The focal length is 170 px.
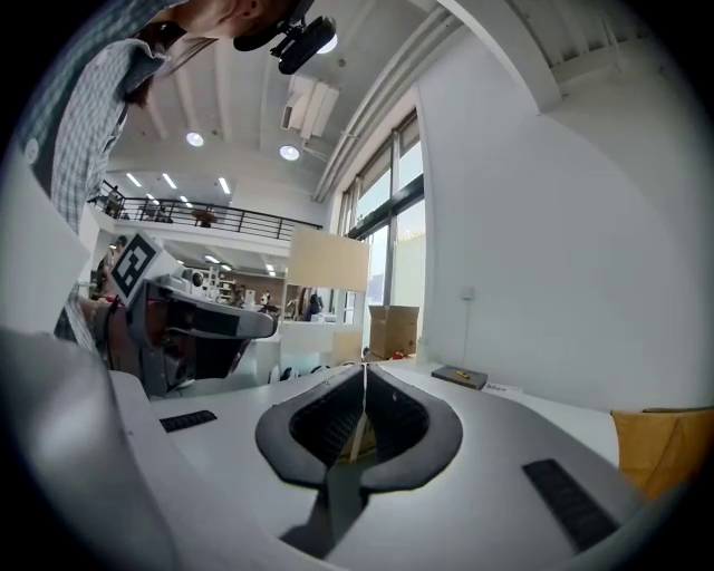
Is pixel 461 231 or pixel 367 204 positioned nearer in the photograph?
pixel 461 231

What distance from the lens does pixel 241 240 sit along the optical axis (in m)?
4.19

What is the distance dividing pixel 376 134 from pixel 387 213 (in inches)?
87.74

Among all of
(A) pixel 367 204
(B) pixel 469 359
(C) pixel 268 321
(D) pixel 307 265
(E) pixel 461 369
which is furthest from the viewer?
(A) pixel 367 204

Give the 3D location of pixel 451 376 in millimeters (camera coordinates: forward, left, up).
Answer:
(691, -428, -462)

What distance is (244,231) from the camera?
4529 mm

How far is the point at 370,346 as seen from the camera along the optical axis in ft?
4.53

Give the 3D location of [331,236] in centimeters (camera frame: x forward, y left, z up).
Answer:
(194.6, 36.1, 51.9)

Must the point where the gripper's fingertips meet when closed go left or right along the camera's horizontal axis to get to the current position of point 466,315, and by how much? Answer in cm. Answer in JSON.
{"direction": "right", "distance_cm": 69.0}

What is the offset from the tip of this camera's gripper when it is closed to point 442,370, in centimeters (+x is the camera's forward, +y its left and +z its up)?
(66.4, -42.5, -42.0)

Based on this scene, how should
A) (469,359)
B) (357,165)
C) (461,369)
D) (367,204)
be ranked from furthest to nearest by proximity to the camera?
(357,165)
(367,204)
(469,359)
(461,369)

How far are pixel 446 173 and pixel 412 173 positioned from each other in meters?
1.23

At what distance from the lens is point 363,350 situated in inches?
77.21

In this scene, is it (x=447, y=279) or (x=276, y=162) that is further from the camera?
(x=276, y=162)

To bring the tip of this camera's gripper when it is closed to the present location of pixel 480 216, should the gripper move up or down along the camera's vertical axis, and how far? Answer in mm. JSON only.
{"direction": "up", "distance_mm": 485}

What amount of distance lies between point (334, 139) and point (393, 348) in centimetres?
542.3

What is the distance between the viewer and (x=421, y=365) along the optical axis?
1.00 metres

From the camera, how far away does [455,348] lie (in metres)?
1.01

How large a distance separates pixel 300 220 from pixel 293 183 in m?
1.41

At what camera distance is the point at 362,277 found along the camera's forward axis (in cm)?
214.6

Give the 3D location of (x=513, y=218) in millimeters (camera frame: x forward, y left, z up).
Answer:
(759, -893, 370)

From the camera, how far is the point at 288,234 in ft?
16.80

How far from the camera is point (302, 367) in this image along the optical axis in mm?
1675

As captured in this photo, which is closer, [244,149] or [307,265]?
[307,265]

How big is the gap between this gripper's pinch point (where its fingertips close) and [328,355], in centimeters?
199.5

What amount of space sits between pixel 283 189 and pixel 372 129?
139.94 inches

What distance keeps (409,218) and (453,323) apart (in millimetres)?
1634
